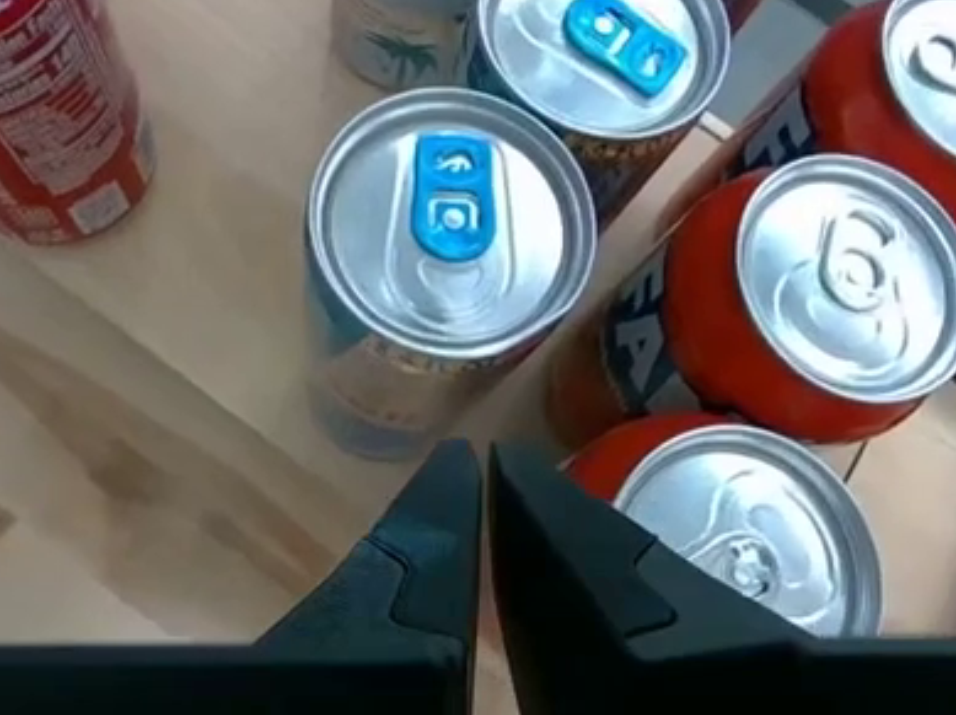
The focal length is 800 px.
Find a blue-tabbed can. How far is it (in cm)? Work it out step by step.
Pixel: (453, 227)
Endpoints: (322, 157), (514, 361)
Span in pixels = sqrt((514 - 322)**2 + (361 - 157)**2) = 280 px
True span ~ 5.0 cm
Distance from the camera = focal length * true span / span in pixels = 800 * 5.0 / 280 = 14.3 cm
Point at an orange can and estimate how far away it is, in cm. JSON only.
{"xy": [790, 323], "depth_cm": 15.9}
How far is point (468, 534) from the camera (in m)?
0.076
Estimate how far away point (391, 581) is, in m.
0.067
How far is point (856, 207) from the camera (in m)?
0.167
